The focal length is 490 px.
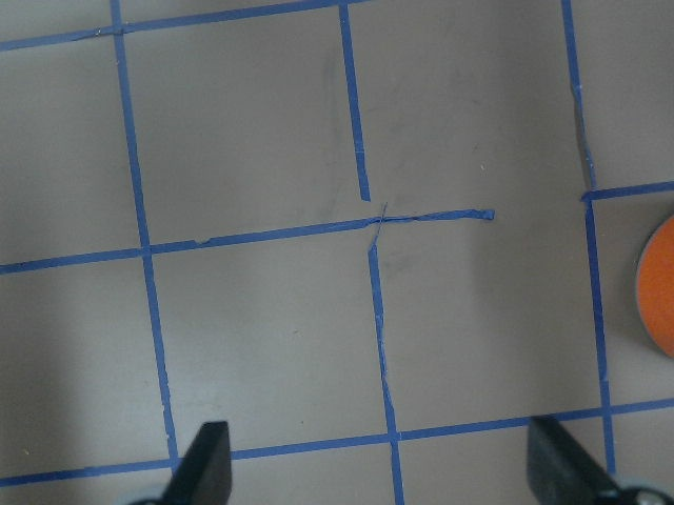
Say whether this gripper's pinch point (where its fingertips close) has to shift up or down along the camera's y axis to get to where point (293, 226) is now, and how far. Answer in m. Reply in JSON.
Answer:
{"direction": "up", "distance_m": 0.088}

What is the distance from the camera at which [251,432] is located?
543 millimetres

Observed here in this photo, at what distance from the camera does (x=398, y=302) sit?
0.535 meters

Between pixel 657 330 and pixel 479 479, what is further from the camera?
pixel 479 479

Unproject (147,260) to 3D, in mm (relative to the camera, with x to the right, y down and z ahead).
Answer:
(-207, 7, 533)

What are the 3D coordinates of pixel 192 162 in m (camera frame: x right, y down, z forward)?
(-0.157, -0.099, 0.527)

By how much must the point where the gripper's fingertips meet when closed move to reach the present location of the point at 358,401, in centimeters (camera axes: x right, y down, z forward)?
(1.0, 10.5, 38.1)

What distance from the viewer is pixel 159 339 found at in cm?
53.8

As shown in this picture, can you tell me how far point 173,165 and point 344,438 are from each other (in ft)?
1.159

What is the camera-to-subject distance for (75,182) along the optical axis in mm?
528

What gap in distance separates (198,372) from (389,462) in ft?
0.768

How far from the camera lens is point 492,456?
1.786ft

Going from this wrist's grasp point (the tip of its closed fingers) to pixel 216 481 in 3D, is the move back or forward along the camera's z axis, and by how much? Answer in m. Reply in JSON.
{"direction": "back", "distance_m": 0.030}

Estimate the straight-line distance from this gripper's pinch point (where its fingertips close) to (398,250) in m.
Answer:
0.380

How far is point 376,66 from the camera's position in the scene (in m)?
0.521

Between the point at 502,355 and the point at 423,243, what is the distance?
0.496 ft

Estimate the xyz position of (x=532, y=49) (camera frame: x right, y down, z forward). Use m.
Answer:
(0.206, -0.218, 0.519)

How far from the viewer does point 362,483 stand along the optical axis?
547 mm

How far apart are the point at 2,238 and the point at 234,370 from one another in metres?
0.292

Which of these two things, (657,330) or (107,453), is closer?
(657,330)

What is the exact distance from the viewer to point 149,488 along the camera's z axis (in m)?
0.547

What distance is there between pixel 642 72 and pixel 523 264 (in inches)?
9.48

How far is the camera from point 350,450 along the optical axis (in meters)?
0.545

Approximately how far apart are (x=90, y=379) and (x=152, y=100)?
0.313 metres
